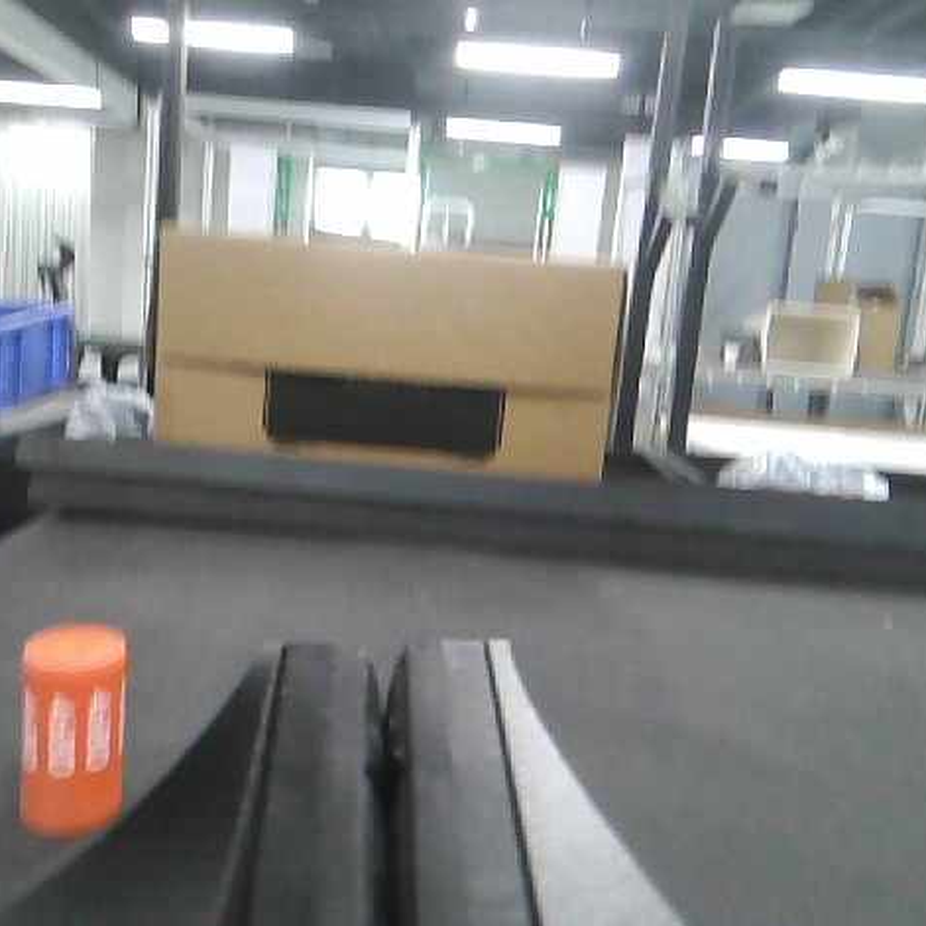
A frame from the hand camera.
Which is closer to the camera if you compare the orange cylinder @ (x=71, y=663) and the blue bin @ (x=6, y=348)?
Out of the orange cylinder @ (x=71, y=663) and the blue bin @ (x=6, y=348), closest to the camera is the orange cylinder.

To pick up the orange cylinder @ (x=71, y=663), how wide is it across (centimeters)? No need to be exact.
The real width of the orange cylinder @ (x=71, y=663) is roughly 4 centimeters.

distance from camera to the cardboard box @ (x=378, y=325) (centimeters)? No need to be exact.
The camera sees the cardboard box @ (x=378, y=325) at a depth of 93 centimeters.

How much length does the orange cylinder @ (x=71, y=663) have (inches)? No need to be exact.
Along its longest axis, the orange cylinder @ (x=71, y=663) measures 4 inches.

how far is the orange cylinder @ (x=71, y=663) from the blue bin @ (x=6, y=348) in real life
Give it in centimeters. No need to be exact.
Taking depth into account, the blue bin @ (x=6, y=348) and the orange cylinder @ (x=71, y=663) are 116 centimeters apart.

